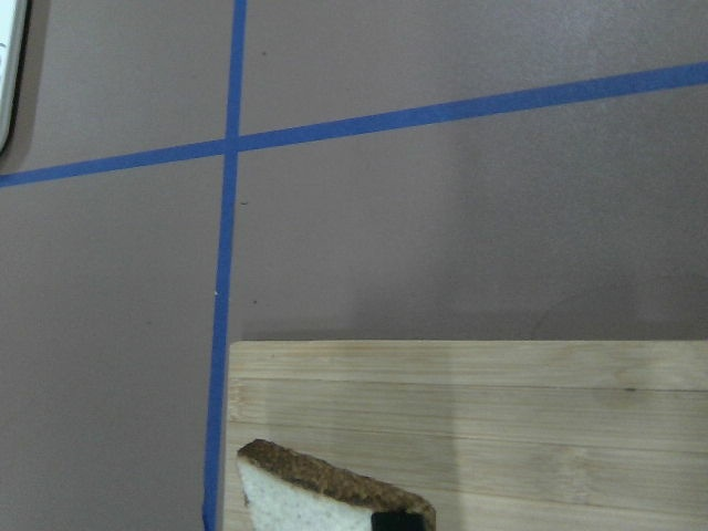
Question: The spot at (528, 27) vs the spot at (102, 476): is the first one farther from the camera?
Answer: No

Question: Which is closest to the camera between the spot at (389, 124) and the spot at (181, 24)?
Answer: spot at (389, 124)

Question: Checking: how far is the spot at (181, 24) from the spot at (389, 124)? In inches, please. Digits only.
Answer: 7.2

Question: Which sits in front relative to the camera, the spot at (635, 425) or the spot at (314, 136)?
Answer: spot at (635, 425)

Question: Say the depth of the spot at (297, 240). In inches, please. Digits only.
Answer: 11.7

